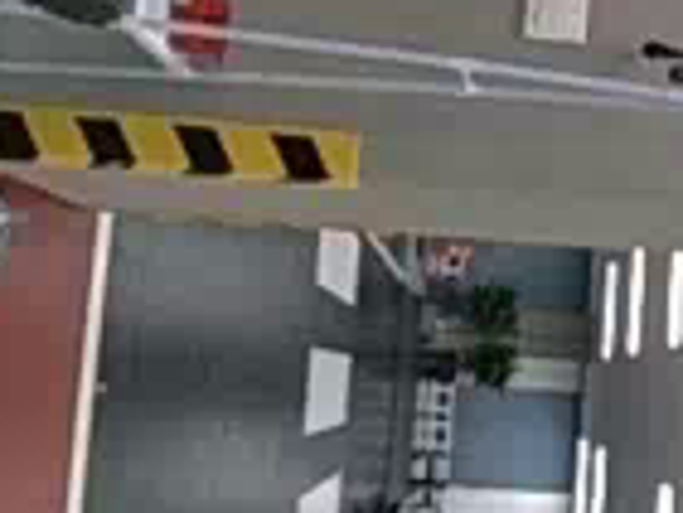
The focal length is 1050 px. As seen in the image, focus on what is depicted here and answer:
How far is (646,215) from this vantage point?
2.228 metres

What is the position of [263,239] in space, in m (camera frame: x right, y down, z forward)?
(-0.350, -0.079, 5.254)

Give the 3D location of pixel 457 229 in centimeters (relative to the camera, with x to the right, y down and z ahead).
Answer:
(30.0, -6.7, 264.9)

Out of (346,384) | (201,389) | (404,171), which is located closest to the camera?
(404,171)

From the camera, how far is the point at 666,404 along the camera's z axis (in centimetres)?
866.5

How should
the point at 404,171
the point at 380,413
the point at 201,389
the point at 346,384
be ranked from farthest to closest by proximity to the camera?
1. the point at 380,413
2. the point at 346,384
3. the point at 201,389
4. the point at 404,171

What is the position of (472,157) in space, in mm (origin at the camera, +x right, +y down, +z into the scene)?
(259, -193, 2038)

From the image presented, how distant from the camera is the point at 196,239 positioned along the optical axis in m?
4.037

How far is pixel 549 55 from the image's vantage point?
6.683ft

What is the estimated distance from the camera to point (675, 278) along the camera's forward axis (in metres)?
8.573

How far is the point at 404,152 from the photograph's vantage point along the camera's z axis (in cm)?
206.1

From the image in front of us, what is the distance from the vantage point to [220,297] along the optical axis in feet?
14.691

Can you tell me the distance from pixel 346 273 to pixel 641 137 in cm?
606.4

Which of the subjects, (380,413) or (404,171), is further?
(380,413)

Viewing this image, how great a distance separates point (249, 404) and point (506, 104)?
11.099 ft

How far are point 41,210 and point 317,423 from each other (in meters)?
4.708

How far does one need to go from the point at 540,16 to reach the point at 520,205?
400 millimetres

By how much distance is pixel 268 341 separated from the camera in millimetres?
5502

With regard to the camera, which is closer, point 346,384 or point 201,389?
point 201,389

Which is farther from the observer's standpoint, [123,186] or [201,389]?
[201,389]

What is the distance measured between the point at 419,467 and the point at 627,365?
4173 millimetres

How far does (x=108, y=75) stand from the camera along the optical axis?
6.893 feet

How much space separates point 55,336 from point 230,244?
1763mm
